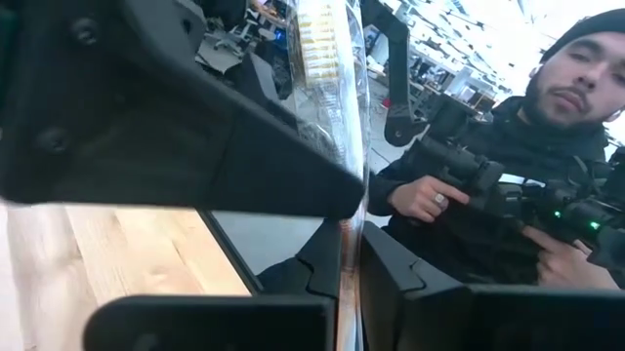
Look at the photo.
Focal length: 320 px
<question>From where this photo was taken, how far away is pixel (x=91, y=175), in mm? Answer in JSON.</question>
<answer>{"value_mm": 77}</answer>
<question>How far away from the viewer does pixel (x=104, y=202) sit, in mm? Answer in JSON.</question>
<answer>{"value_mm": 81}</answer>
<question>What's the depth to pixel (x=189, y=217), in mm? Answer in JSON.</question>
<answer>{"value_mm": 440}</answer>
<question>Distance of pixel (x=163, y=158) from the lens, in mm? Answer in JSON.</question>
<answer>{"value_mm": 82}</answer>
<question>What's the depth to pixel (x=191, y=291), in mm? Answer in JSON.</question>
<answer>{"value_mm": 348}</answer>
<question>Between pixel (x=63, y=144) and pixel (x=191, y=291), how far is it, in mm? Answer in JSON.</question>
<answer>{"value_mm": 318}</answer>
<question>Report the depth value at pixel (x=63, y=144). (in mm) Answer in JSON.</question>
<answer>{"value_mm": 70}</answer>
